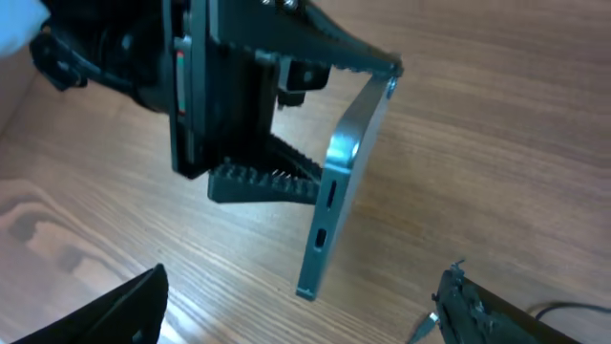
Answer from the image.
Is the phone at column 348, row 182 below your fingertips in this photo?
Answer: no
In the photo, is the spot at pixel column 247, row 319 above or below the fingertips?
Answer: below
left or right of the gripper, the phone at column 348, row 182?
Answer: right
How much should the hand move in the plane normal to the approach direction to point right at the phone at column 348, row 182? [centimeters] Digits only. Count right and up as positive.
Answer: [1.3, 3.2]
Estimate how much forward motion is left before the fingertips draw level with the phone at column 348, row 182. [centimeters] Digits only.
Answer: 0.6
